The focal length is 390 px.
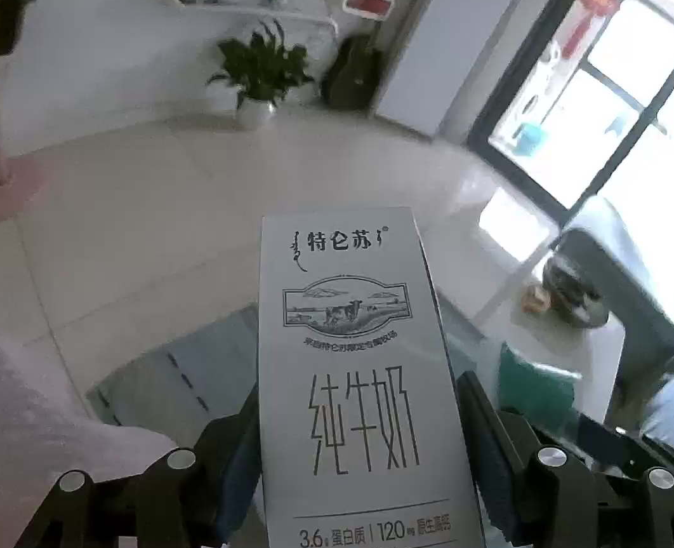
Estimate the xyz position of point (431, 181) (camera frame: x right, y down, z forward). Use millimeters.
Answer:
(514, -511, 2062)

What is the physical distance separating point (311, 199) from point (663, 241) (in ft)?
8.714

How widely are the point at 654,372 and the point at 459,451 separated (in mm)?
1732

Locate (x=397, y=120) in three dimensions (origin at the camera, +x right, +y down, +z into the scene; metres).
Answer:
(0.378, -0.998, 2.379)

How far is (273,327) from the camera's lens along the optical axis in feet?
0.378

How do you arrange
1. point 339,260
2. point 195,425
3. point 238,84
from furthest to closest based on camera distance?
point 238,84
point 195,425
point 339,260

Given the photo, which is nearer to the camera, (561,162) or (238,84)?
(238,84)

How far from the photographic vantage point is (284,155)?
1691 mm

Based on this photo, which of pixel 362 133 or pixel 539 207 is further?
pixel 539 207

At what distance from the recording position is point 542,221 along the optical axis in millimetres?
2343

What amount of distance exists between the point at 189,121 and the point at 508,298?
1550 millimetres

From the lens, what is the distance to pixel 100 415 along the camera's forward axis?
41.7cm

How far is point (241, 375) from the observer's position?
0.526m

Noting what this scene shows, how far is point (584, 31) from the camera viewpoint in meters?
2.524

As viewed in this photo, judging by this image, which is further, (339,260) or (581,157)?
(581,157)

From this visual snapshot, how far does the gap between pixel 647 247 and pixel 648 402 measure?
3.199 feet

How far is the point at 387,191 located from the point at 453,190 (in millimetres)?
509

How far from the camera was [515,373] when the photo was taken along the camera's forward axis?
6.85 inches

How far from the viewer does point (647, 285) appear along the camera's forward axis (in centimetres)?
124.9

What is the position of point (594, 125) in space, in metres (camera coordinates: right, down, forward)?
(2.176, -1.311, 2.651)

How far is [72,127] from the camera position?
124.6 centimetres

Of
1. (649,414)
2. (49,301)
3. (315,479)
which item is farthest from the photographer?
(649,414)

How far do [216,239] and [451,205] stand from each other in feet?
4.103
